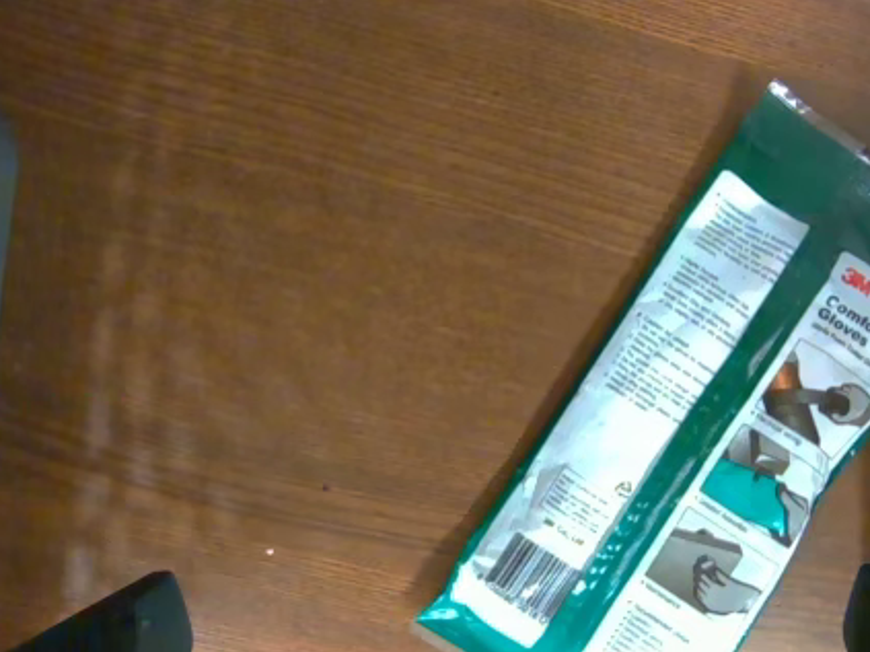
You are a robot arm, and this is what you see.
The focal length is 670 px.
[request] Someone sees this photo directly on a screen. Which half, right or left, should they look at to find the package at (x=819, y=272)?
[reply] right
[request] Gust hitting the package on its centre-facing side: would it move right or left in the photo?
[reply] right
